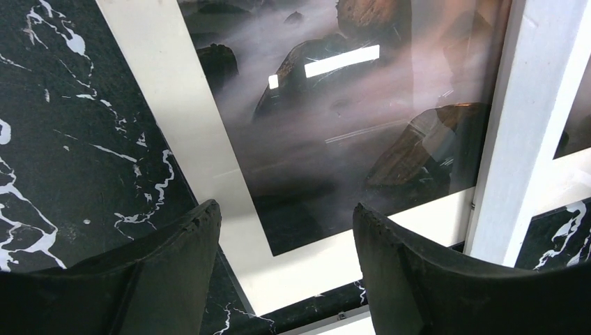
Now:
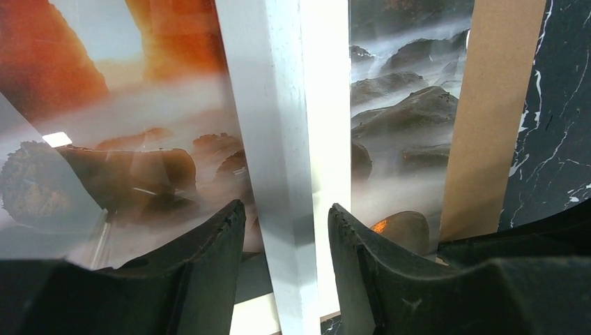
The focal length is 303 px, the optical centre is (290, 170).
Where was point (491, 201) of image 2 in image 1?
out of view
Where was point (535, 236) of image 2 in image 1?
out of view
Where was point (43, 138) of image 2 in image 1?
out of view
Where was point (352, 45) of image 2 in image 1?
out of view
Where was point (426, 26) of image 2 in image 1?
out of view
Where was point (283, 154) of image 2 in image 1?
out of view
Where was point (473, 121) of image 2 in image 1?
out of view
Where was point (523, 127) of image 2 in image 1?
out of view
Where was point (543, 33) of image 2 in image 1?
out of view
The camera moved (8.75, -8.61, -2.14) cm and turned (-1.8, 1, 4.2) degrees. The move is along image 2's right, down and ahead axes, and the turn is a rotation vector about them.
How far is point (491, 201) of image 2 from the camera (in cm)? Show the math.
In image 1: out of view, so can't triangulate
Depth by eye ~ 21.6 cm
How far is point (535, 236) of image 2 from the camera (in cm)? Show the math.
In image 1: out of view, so can't triangulate
Depth by eye ~ 18.4 cm
